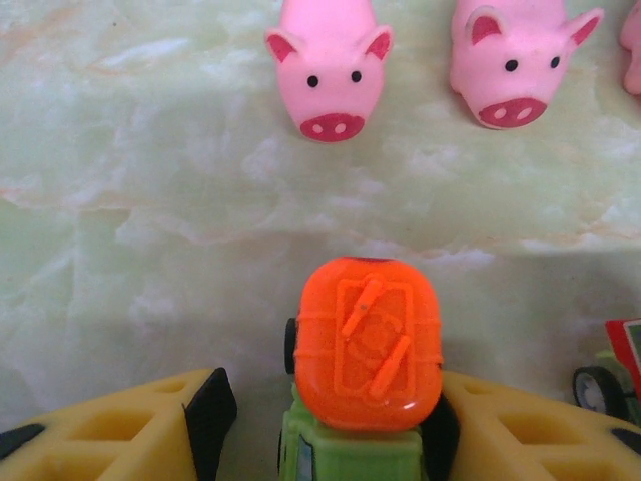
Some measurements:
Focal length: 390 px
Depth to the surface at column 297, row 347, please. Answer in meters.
The surface at column 297, row 347 sits about 0.071 meters away.
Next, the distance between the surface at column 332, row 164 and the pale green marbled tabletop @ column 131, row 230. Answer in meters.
Looks like 0.061 meters.
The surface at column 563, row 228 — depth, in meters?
I'd estimate 0.107 meters.
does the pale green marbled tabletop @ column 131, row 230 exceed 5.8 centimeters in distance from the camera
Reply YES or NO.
YES
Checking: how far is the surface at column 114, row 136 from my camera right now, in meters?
That's 0.124 meters.
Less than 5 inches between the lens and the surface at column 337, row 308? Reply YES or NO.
YES
